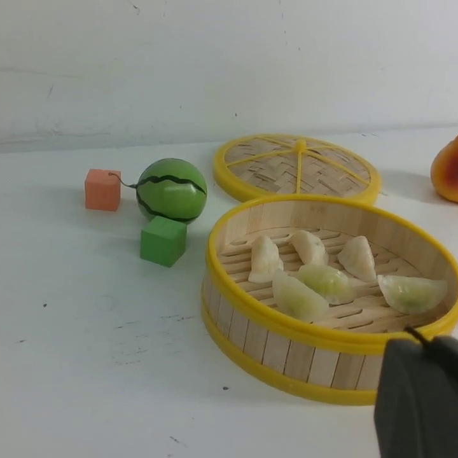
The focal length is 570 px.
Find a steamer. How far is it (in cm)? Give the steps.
Pixel: (296, 357)
Opposite edges: (204, 275), (456, 325)
Span in pixels = √((456 - 204)² + (325 - 275)²) = 257 px
True span ≈ 20.6 cm
Depth = focal length · true span / span in pixels = 570 · 20.6 / 257 = 45.7 cm
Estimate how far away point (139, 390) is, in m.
0.437
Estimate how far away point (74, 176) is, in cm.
74.2
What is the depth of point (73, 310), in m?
0.509
